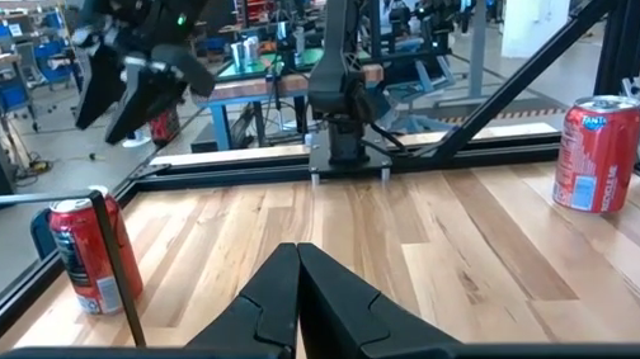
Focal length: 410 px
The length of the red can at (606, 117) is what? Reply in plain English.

The estimate for the length of the red can at (606, 117) is 12.5 cm.

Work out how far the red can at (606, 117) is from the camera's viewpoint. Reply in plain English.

Along the camera's viewing axis, the red can at (606, 117) is 41.7 cm out.

